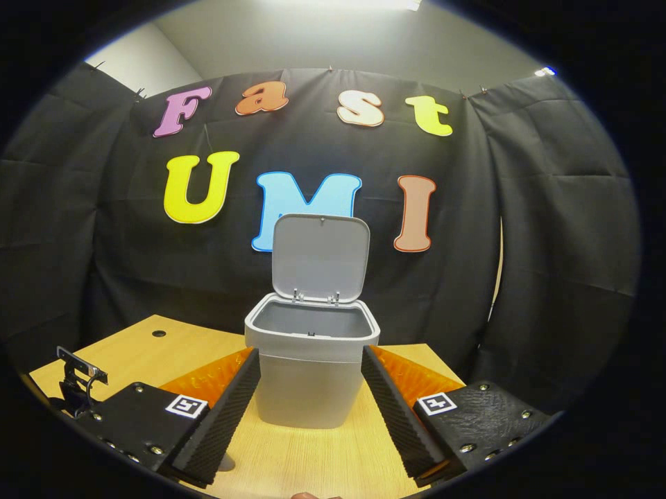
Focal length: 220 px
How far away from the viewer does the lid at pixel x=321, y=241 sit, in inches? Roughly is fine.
17 inches.
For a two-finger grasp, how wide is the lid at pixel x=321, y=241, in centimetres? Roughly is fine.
19 centimetres.
